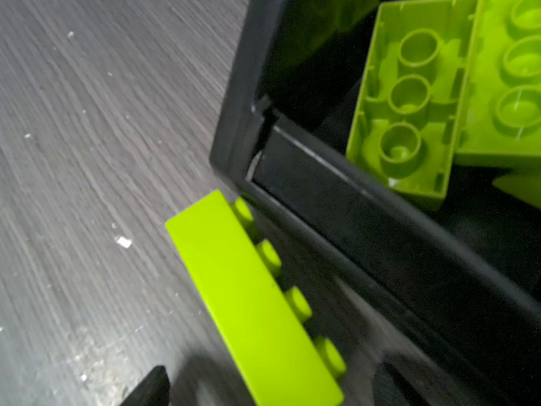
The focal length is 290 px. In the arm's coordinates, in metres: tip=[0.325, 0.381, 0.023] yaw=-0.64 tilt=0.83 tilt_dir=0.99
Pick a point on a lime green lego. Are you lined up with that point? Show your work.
Lime green lego: at (287, 366)
Where the gripper would land if lowered vertically: (272, 378)
Gap right in the image ≈ 0.006 m
Gap up in the image ≈ 0.006 m
Image right, in the arm's axes = (cos(yaw), sin(yaw)) = (cos(-0.64), sin(-0.64)) = (0.802, -0.597)
Image up, in the arm's axes = (-sin(yaw), cos(yaw)) = (0.597, 0.802)
Move = gap right × image right + gap up × image up = 0.006 × (0.802, -0.597) + 0.006 × (0.597, 0.802) = (0.008, 0.001) m
Target = tip + move = (0.325, 0.381) + (0.008, 0.001) = (0.333, 0.382) m
Length of the move = √(0.008² + 0.001²) = 0.008 m
Lined up (within 0.02 m)? 0.008 < 0.02, so yes
